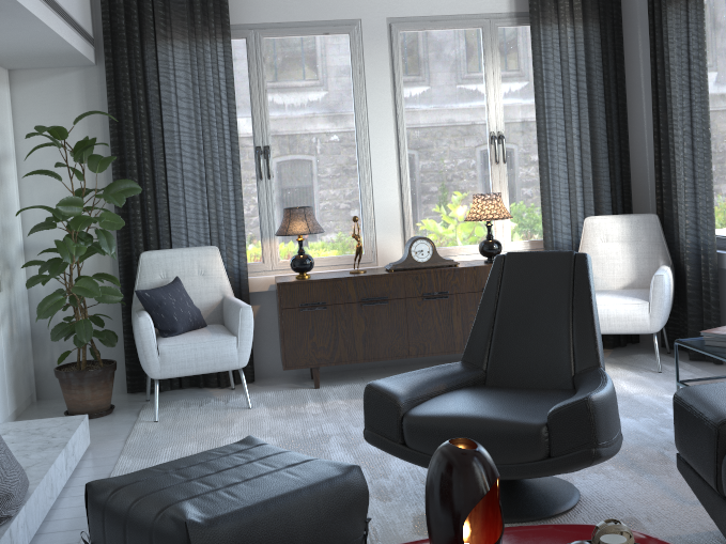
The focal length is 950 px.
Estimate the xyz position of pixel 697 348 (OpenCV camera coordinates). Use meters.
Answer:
(1.27, 0.29, 3.57)

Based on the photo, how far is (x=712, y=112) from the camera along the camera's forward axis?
5.21 meters

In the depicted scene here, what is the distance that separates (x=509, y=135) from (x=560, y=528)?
12.6ft

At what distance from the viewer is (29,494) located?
3.28 m

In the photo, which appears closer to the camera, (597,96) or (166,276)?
(166,276)

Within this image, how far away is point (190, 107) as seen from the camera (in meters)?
5.33

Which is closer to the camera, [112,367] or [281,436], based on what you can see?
[281,436]

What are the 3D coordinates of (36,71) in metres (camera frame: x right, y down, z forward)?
(-1.85, -1.14, 5.37)

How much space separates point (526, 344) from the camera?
3495mm

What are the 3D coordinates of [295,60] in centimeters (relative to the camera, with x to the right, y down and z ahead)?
(-40, -125, 556)

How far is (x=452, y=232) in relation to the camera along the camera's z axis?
5.77 meters

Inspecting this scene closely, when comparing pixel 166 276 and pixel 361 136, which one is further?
pixel 361 136

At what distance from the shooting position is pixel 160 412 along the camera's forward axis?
16.4 ft

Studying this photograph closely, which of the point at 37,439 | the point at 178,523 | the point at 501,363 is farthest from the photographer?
the point at 37,439

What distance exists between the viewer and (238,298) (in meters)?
5.51

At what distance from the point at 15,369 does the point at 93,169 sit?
1.20m

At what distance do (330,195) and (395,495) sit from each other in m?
2.58

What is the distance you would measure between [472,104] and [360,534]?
12.0ft

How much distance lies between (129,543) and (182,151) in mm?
3283

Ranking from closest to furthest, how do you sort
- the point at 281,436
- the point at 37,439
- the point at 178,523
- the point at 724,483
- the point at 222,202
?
1. the point at 178,523
2. the point at 724,483
3. the point at 37,439
4. the point at 281,436
5. the point at 222,202

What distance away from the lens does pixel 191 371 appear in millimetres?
4829

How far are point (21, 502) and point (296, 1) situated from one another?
3382 mm

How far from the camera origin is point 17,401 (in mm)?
5117
